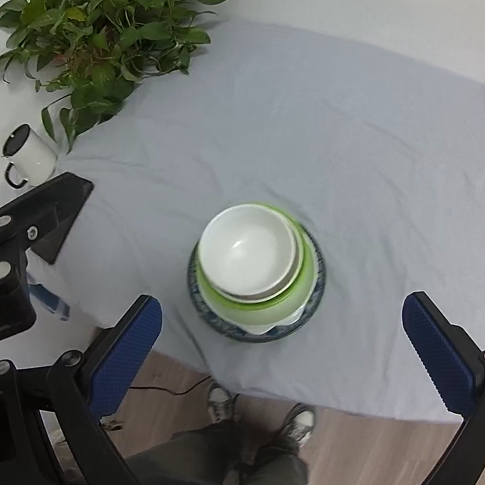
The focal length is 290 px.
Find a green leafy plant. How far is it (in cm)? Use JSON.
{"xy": [113, 19], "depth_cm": 50.5}
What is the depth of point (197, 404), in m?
0.988
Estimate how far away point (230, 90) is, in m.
0.634
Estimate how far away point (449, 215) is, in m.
0.481
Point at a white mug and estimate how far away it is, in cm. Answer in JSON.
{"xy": [35, 159], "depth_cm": 48.0}
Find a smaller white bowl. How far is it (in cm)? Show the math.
Location: (247, 246)
Edges: (221, 289), (273, 210)
Apparent size = √((273 - 221)² + (289 - 210)²) = 95 px
Real size ≈ 11.7 cm
Depth = focal length · real size / apparent size = 290 · 11.7 / 95 = 35.7 cm
